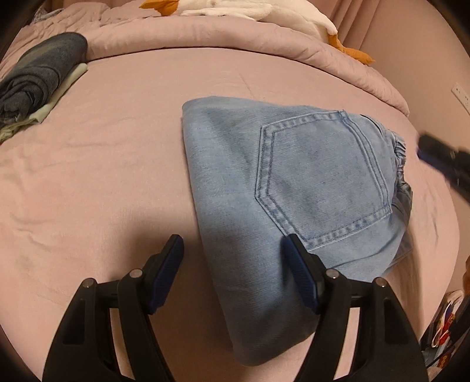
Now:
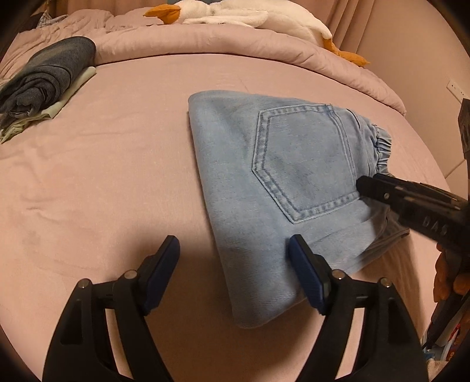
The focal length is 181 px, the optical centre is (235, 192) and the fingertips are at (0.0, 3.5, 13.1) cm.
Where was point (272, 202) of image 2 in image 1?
[277, 232]
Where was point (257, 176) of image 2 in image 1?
[261, 204]
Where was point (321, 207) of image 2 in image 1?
[332, 234]
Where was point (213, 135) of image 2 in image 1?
[211, 157]
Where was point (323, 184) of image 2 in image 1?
[335, 211]
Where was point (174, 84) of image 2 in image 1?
[170, 83]
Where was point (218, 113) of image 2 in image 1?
[216, 129]
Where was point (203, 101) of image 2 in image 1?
[199, 112]
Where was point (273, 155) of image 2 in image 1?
[280, 179]
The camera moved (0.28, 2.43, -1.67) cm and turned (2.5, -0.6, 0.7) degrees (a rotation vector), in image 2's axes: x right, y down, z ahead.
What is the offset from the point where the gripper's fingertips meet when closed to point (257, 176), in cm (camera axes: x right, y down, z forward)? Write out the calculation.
In image 1: (261, 204)
Lens distortion: small
With the camera's turn undone = (261, 204) rotated by (-2.5, 0.6, -0.7) degrees = (263, 212)
Shift in y = 212 − 176 = 36 px
Pixels from centre = 212 − 192 = 20 px
Depth = (focal length × move down − pixels from centre × move ahead) / shift = (181 × 2.43 − 20 × (-1.67)) / 36 = (439.83 − (-33.4)) / 36 = 473.23 / 36 = 13.1 cm
Right of the camera = (x − centre x) × depth / focal length = (257 − 235) × 13.1 / 181 = 1.6 cm
Down from the camera = (y − centre y) × depth / focal length = (176 − 192) × 13.1 / 181 = -1.2 cm
From the fingertips = (right, down, depth) − fingertips = (1.6, -1.2, 13.1) − (0.0, 3.5, 13.1) = (1.6, -4.7, 0.0) cm
Between the fingers? no
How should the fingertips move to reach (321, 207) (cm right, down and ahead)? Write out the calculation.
In image 1: (332, 234)
Lens distortion: too large to triangulate
Estimated depth ≈ 12.4 cm
Right of the camera ≈ 6.4 cm
Down from the camera ≈ 1.1 cm
From the fingertips = (right, down, depth) − fingertips = (6.4, 1.1, 12.4) − (0.0, 3.5, 13.1) = (6.4, -2.4, -0.7) cm
Between the fingers? no
